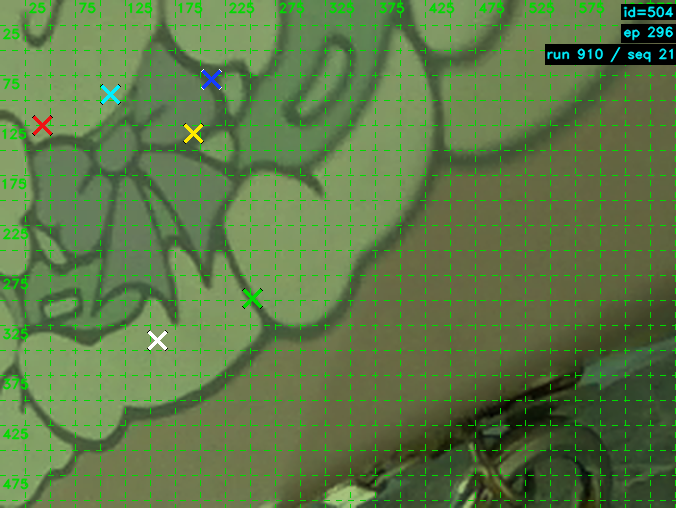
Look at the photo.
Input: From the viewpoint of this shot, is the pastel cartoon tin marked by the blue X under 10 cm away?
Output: Yep.
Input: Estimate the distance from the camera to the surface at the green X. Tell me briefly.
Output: Looks like 6.4 cm.
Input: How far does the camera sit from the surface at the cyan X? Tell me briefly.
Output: Approximately 7.2 cm.
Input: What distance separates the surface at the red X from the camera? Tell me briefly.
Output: I'd estimate 7.7 cm.
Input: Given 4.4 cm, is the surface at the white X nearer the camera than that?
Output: Nope.
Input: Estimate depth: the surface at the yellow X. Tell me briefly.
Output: Roughly 6.7 cm from the viewpoint.
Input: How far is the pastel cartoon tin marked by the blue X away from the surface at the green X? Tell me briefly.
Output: Roughly 1.4 cm in a straight line.
